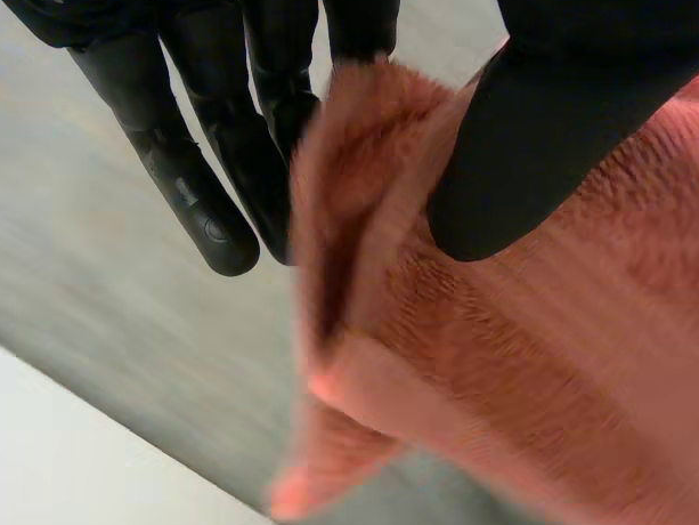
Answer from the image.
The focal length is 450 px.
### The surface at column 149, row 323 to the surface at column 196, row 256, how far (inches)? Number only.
3.9

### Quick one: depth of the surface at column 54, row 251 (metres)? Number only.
0.503

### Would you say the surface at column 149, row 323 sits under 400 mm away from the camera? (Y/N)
N

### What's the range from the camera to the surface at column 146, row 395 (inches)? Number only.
21.2

